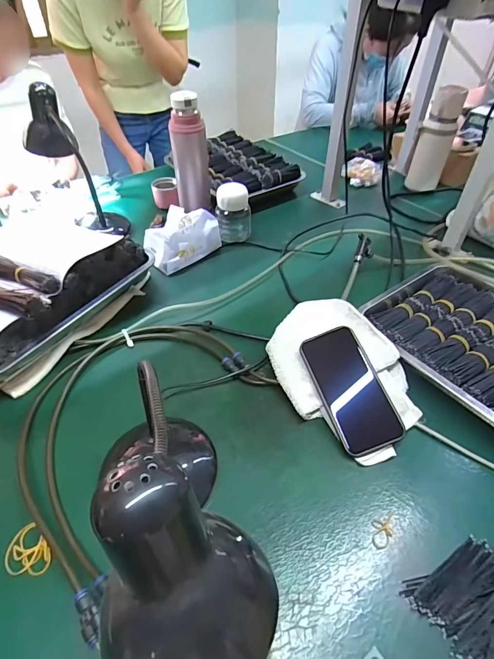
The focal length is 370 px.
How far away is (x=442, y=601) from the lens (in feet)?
1.146

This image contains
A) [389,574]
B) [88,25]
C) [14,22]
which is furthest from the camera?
[88,25]

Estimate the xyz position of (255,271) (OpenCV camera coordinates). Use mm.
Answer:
(16, -114, 737)

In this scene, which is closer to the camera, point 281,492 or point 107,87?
point 281,492

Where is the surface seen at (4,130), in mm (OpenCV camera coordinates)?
(-684, -561, 1050)

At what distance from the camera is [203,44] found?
91.26 inches

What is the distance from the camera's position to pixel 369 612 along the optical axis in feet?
1.145

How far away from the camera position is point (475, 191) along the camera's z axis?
678mm

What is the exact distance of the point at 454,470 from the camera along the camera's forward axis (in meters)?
0.440

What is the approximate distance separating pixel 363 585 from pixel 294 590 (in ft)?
0.222

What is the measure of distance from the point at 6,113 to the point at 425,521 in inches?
52.57

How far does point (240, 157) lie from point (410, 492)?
0.877 metres

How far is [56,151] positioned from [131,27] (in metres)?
0.538

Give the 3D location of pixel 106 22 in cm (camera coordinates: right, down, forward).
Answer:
(-39.5, -86.5, 105.1)

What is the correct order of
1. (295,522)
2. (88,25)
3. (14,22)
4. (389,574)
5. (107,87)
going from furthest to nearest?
(107,87) > (88,25) > (14,22) > (295,522) > (389,574)

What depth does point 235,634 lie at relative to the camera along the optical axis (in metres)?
0.223

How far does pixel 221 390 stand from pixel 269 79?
2242 mm

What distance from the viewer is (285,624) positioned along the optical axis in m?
0.342

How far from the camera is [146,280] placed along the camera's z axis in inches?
28.45

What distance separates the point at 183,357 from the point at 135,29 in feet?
3.390

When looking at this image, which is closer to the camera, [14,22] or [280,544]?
[280,544]

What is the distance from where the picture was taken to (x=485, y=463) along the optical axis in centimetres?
44.8

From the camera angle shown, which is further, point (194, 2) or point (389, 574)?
point (194, 2)
